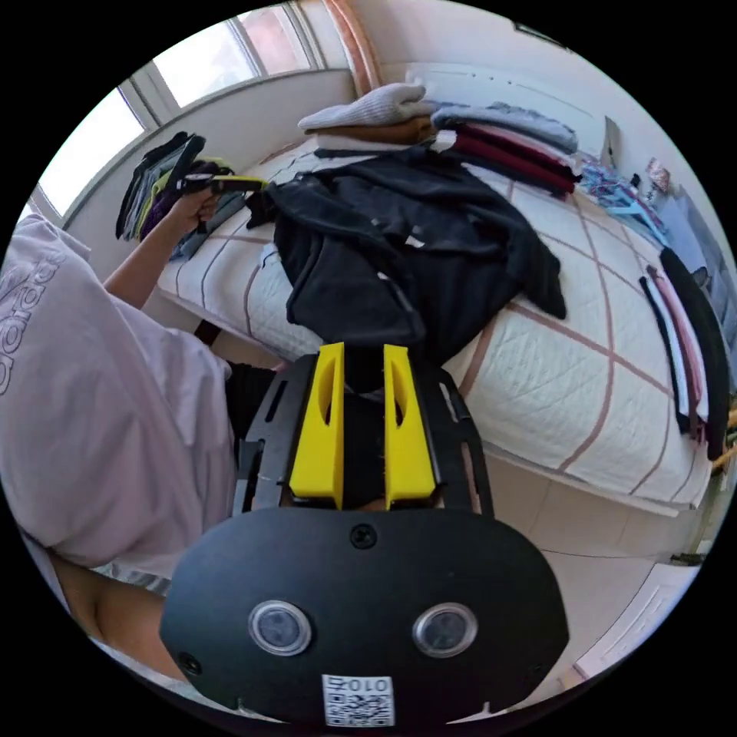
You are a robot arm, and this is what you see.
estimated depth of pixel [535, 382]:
185 millimetres
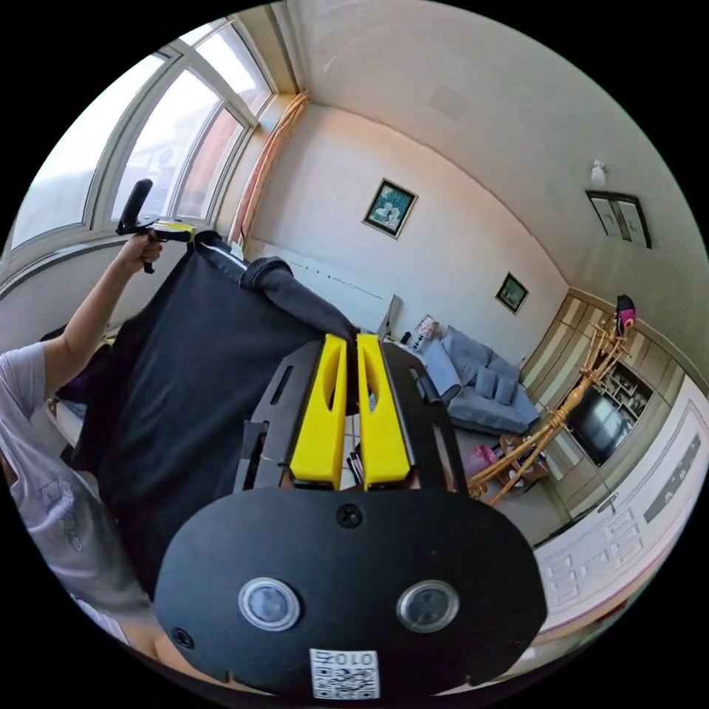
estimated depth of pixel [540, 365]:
2540 millimetres
